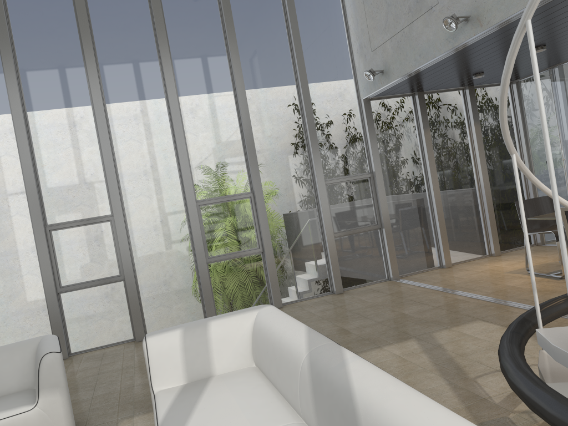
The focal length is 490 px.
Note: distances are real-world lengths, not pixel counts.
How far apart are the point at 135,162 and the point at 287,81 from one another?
2.38 metres

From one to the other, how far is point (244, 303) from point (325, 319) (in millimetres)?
1409

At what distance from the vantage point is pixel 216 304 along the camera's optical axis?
656cm

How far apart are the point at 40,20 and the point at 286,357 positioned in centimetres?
552

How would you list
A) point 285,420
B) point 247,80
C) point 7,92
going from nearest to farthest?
point 285,420 → point 7,92 → point 247,80

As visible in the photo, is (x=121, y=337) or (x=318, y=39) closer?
(x=121, y=337)

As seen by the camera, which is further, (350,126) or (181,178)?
(350,126)

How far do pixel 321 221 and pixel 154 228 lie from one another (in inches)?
90.6

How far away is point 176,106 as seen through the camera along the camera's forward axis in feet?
20.9

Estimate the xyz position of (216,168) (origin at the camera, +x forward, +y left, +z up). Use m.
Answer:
(6.61, 0.91, 0.60)

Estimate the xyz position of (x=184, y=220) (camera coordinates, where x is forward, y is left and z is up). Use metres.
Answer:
(6.47, 1.31, -0.10)

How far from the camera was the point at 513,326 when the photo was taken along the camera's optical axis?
224cm

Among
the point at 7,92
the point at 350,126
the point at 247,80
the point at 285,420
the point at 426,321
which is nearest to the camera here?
the point at 285,420

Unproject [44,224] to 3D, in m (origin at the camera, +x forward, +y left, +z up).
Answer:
(5.93, 2.89, -0.14)

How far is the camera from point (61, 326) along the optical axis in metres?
5.91

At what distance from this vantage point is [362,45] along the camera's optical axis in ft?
22.6

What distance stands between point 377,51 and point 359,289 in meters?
3.28

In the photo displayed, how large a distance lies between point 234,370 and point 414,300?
3.17 m

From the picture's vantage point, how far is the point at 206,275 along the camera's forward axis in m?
6.42

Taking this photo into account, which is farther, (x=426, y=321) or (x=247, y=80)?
(x=247, y=80)

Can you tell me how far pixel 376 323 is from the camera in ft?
17.0

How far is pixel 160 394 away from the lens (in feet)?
10.1

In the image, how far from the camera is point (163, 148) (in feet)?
21.0
